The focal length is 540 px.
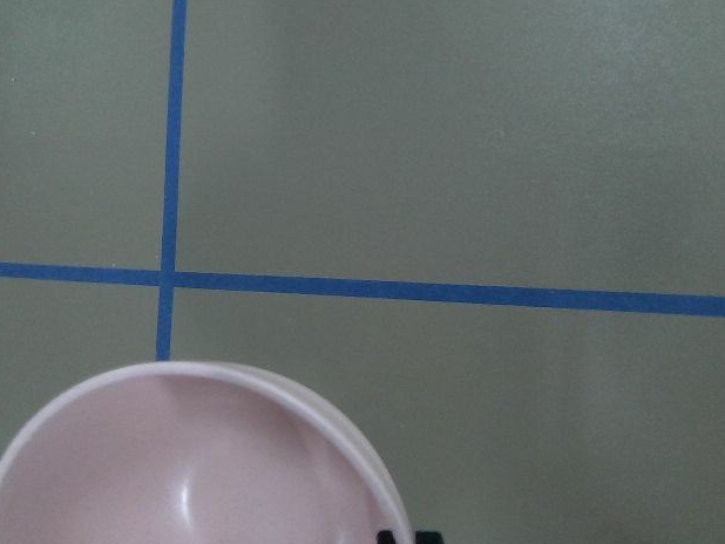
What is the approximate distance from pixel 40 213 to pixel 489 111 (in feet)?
0.98

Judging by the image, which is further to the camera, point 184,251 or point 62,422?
point 184,251

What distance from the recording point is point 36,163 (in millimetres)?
368

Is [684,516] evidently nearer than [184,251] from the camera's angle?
Yes

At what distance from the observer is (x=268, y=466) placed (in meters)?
0.20

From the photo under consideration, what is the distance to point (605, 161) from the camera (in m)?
0.28

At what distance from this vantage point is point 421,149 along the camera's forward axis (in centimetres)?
30.6

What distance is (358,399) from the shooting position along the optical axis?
0.31 meters

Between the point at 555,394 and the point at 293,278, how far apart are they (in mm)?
159

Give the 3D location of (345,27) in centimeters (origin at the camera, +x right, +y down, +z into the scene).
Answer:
(-1.0, -14.5, 31.9)

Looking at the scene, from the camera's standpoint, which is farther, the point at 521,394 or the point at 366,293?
the point at 366,293

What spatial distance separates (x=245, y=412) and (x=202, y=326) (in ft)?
0.47

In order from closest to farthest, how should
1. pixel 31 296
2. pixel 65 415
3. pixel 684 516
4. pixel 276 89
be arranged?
pixel 65 415 → pixel 684 516 → pixel 276 89 → pixel 31 296

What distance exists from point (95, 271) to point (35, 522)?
0.663 feet

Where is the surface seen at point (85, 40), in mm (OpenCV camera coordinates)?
(-187, -156, 362)

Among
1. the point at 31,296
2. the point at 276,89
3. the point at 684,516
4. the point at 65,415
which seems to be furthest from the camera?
the point at 31,296

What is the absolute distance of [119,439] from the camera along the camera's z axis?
0.19 m

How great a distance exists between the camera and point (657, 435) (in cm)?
27.4

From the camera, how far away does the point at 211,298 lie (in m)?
0.33

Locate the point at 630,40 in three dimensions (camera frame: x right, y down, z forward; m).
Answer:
(0.141, -0.122, 0.283)

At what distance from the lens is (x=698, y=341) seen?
0.888ft

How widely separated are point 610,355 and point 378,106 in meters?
0.19

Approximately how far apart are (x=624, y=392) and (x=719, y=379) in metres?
0.04
